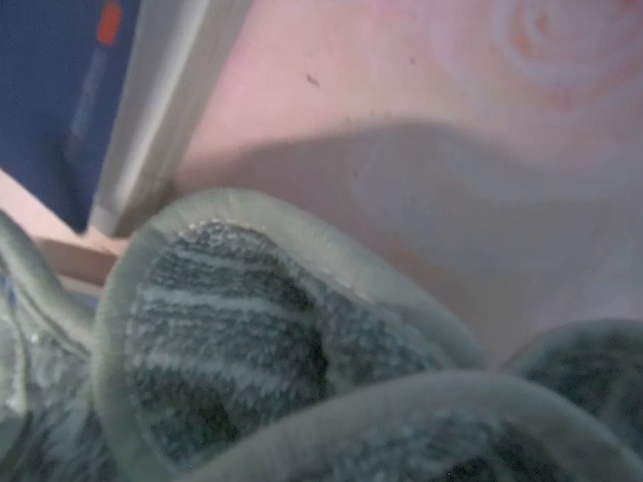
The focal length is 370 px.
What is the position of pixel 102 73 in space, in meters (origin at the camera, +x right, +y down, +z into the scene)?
(-0.047, -0.033, 0.075)

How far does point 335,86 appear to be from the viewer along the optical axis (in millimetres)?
93

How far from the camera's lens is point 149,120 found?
0.263ft

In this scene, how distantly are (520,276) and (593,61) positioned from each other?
0.157ft

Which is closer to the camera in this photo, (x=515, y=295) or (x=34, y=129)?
(x=34, y=129)

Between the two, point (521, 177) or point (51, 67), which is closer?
point (51, 67)

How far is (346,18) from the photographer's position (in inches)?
3.62

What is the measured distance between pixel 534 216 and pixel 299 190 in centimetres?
5.7

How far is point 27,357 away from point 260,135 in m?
0.069

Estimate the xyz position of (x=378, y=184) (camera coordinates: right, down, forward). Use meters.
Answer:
(0.014, -0.013, 0.095)

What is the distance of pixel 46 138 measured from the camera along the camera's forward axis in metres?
0.076

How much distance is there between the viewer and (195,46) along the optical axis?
0.081m

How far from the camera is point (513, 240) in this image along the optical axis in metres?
0.097

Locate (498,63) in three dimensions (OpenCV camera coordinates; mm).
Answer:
(40, -38, 94)

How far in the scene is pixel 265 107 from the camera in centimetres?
9.3

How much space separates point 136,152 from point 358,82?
0.055 m

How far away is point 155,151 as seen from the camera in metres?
0.086

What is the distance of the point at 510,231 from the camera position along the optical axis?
0.097 meters
